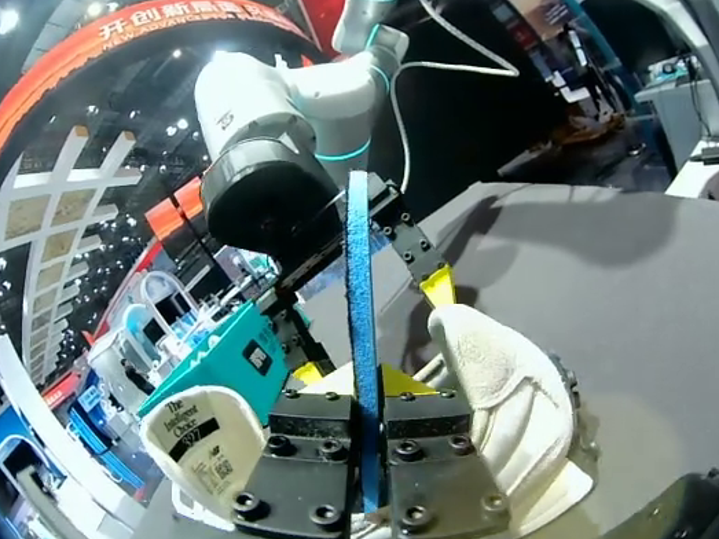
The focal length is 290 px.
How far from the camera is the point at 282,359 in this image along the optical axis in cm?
52.8

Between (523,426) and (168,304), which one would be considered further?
(168,304)

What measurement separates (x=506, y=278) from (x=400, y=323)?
0.542ft

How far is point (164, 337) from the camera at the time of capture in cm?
495.4

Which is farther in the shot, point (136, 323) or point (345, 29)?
point (136, 323)

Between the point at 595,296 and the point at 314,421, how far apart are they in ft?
0.80

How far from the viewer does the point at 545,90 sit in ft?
6.57

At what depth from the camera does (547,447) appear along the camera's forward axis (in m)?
0.08

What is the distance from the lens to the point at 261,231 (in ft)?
0.59

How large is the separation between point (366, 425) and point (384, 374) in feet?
0.07

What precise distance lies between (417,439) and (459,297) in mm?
313

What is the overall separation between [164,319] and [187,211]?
7.870 ft

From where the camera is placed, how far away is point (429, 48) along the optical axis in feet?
5.91

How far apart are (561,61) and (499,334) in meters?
4.33

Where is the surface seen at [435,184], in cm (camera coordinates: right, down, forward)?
(57.8, -65.2, 212.8)

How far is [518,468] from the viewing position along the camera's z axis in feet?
0.26

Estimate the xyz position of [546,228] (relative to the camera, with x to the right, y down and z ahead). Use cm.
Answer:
(25.8, -5.5, 34.2)

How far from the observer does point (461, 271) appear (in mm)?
426

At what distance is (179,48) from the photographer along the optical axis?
2.95 metres

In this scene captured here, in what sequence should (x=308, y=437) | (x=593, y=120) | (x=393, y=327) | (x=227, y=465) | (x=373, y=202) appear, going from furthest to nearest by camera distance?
(x=593, y=120)
(x=393, y=327)
(x=373, y=202)
(x=227, y=465)
(x=308, y=437)

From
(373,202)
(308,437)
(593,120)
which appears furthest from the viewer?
(593,120)

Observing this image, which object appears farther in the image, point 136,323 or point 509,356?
point 136,323

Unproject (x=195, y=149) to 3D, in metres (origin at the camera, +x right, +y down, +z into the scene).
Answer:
(-3.740, -2.643, 5.415)
